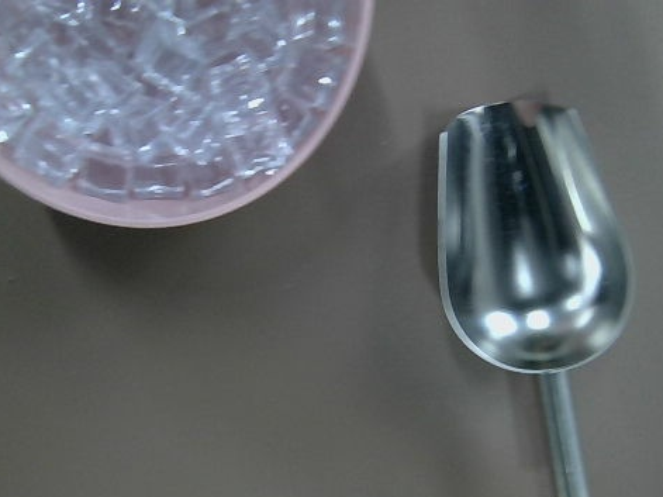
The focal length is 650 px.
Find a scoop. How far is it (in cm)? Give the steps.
Location: (535, 259)
Edge pixels: (451, 323), (625, 317)
Size in the image = sqrt((625 - 451)**2 + (323 - 317)**2) = 174 px
Physical size ~ 9.6 cm
Distance from the camera = focal length * physical size / size in the image = 650 * 9.6 / 174 = 35.9 cm
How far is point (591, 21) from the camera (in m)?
0.358
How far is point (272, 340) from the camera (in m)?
0.399
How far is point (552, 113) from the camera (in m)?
0.358
